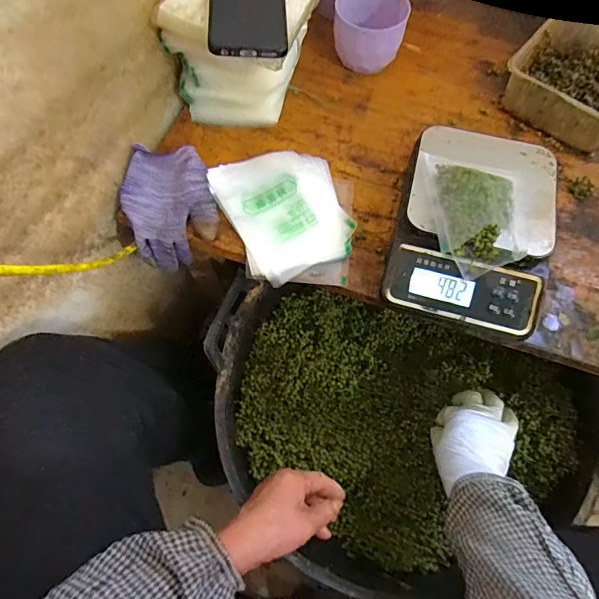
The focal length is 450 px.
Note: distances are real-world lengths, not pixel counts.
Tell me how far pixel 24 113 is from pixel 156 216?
0.157 m

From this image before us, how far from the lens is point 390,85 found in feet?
1.975

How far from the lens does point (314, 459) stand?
562mm

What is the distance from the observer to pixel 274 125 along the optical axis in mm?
557

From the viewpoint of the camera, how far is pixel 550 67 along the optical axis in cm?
56.3

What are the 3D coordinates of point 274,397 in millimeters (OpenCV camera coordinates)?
(-32, 126, 579)

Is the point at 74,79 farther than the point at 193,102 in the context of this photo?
No

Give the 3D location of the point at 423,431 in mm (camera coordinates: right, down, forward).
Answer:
(160, 170, 577)

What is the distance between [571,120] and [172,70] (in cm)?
48.1

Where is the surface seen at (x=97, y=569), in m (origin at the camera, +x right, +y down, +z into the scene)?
(-0.151, 0.201, 0.336)

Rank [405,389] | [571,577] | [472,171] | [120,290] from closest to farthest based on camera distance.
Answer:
[571,577], [472,171], [120,290], [405,389]

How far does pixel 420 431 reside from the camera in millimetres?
578

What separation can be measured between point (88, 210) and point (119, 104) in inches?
4.55

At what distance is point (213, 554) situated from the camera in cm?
34.2

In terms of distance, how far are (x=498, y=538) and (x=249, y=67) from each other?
1.657ft

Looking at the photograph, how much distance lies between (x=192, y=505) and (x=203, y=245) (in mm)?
501

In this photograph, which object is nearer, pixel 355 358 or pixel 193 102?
pixel 193 102

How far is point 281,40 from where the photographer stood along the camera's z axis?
443 mm

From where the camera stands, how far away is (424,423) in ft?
1.899

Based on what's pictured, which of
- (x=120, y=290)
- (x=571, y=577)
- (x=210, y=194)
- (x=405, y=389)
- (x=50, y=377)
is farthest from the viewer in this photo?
(x=405, y=389)

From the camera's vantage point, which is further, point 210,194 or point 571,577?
point 210,194

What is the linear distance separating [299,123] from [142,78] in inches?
7.37

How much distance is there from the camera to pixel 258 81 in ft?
1.617
